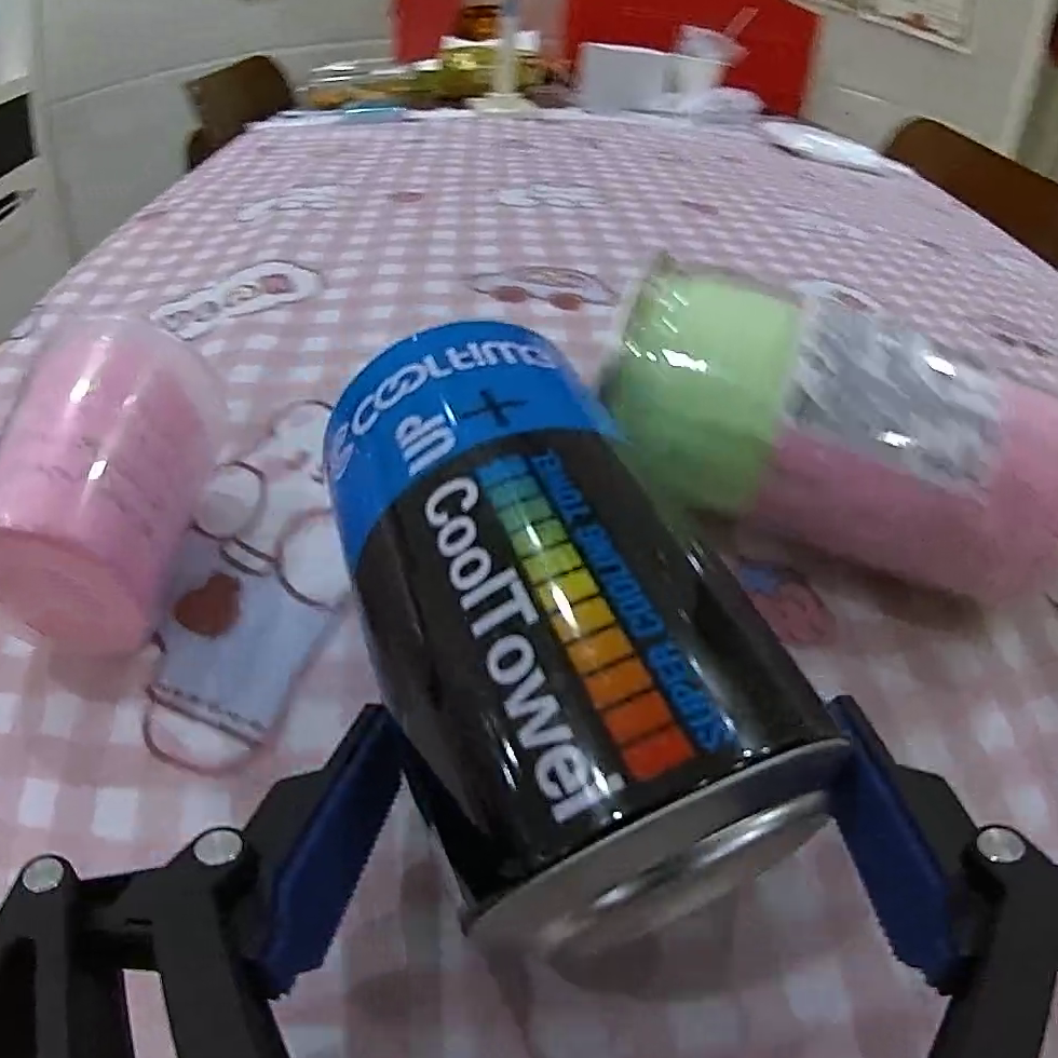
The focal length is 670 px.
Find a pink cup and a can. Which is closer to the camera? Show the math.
Pink cup: at (104, 455), depth ≈ 11.9 cm
Can: at (620, 742), depth ≈ 7.9 cm
Depths: 7.9 < 11.9
Closer to the camera: can
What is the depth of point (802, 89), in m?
0.903
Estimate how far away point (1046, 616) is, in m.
0.184
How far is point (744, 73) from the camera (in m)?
0.869
